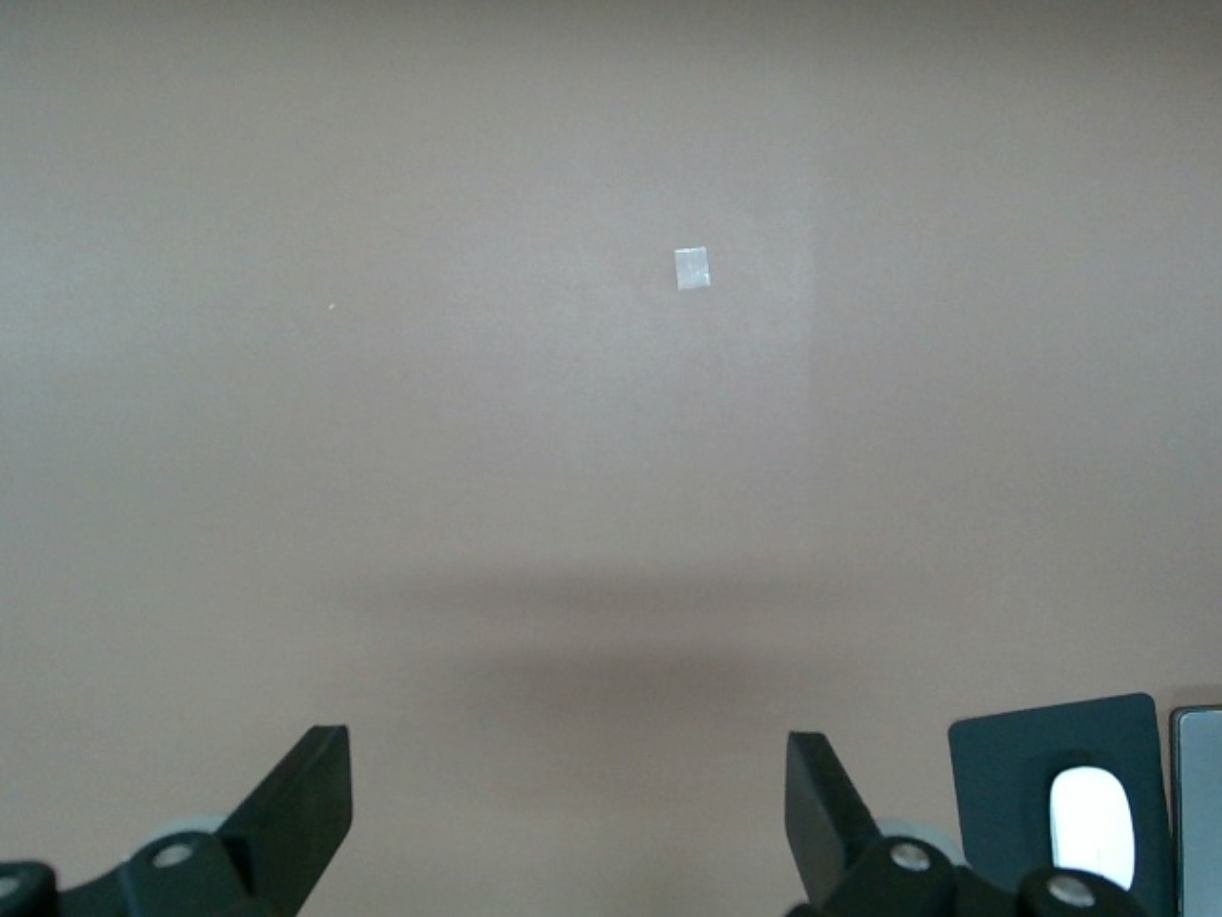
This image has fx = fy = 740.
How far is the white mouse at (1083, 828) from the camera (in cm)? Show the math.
True size ≈ 6.1 cm
Edges: (1051, 828), (1133, 828)
Size in the image = 1133 − 1051 = 82 px
Distance from the camera = focal length × true size ÷ size in the image = 740 × 6.1 ÷ 82 = 55.0 cm
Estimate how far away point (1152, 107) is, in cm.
53.7
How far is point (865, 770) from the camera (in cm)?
58.7
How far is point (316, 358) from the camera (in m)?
0.570
